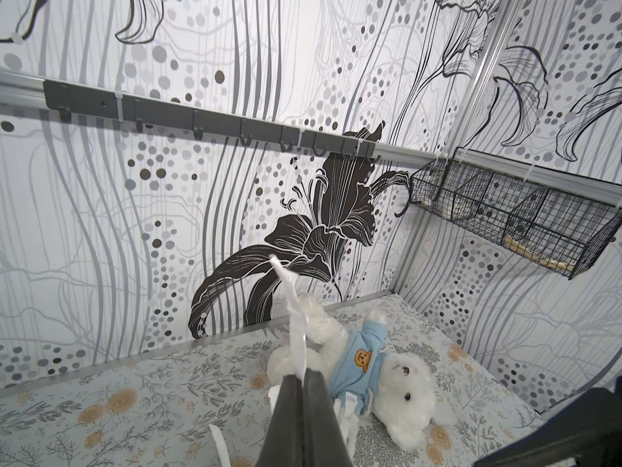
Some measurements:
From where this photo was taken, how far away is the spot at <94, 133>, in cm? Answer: Around 33.9 centimeters.
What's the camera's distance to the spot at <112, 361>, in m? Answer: Around 0.477 meters.
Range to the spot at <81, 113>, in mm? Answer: Around 294 millimeters.
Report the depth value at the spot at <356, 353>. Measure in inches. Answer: Around 19.5 inches.
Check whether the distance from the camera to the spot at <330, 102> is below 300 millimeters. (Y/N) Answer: N.
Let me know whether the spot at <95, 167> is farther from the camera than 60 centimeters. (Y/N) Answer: N.
